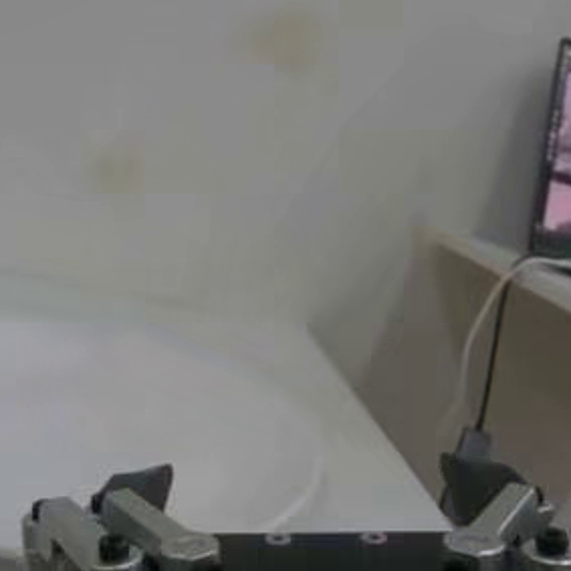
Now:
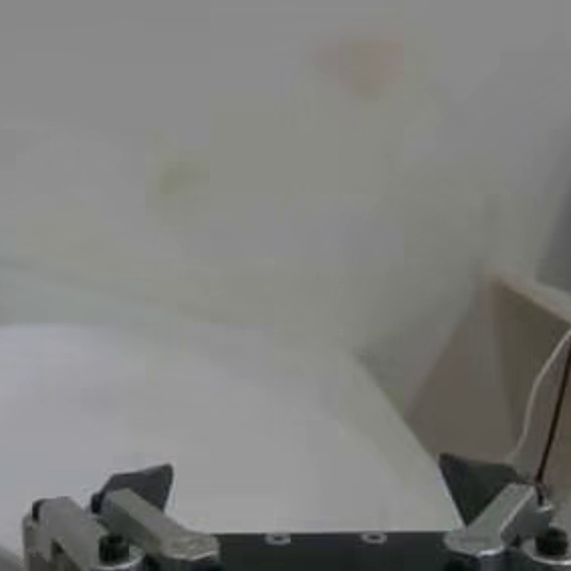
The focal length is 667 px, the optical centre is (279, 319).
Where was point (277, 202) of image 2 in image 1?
[213, 181]
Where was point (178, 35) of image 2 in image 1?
[98, 21]
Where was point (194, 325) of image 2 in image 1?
[140, 308]
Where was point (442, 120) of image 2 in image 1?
[369, 87]
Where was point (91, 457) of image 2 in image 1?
[22, 437]
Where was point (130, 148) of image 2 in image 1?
[60, 137]
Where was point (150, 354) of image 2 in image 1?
[87, 337]
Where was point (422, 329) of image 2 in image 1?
[368, 295]
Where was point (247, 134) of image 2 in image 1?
[176, 115]
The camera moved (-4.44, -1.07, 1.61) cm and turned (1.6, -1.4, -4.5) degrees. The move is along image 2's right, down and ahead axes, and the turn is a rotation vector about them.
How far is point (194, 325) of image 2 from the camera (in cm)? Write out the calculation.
Same point in image 1: (140, 308)
Lens distortion: small
With the camera's turn undone = (140, 308) rotated by (-1.6, 1.4, 4.5) degrees = (157, 316)
Disparity in x = 157 - 194 = -37 px
Pixels from centre = 157 - 279 = -122 px
Depth = (focal length * move right - pixels from centre * move ahead) / disparity = (667 * (-4.44) - (-122) * 1.61) / (-37) = (-2961.48 - (-196.42)) / (-37) = -2765.06 / (-37) = 74.7 cm
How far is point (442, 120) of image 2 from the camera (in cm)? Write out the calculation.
Same point in image 1: (369, 87)
Lens distortion: small
With the camera's turn undone = (369, 87) rotated by (-1.6, 1.4, 4.5) degrees = (402, 115)
Disparity in x = 402 - 442 = -40 px
Pixels from centre = 402 - 279 = 123 px
Depth = (focal length * move right - pixels from centre * move ahead) / disparity = (667 * (-4.44) - 123 * 1.61) / (-40) = (-2961.48 - 198.03) / (-40) = -3159.51 / (-40) = 79.0 cm
